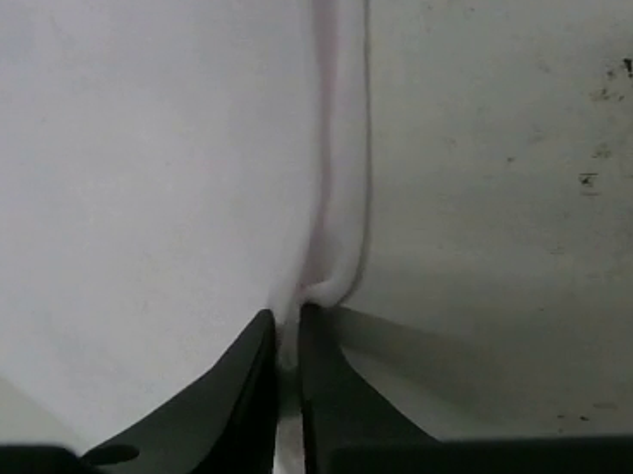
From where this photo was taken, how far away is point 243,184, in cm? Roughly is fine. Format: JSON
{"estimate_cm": 15}
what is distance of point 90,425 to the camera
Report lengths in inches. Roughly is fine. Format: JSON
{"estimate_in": 9}
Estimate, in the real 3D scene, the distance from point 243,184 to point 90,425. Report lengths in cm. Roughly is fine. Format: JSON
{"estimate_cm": 13}
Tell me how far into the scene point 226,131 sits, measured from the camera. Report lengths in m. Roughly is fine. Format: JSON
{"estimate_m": 0.15}
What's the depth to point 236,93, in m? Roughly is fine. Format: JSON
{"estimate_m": 0.15}
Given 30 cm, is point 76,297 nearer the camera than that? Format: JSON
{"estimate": true}
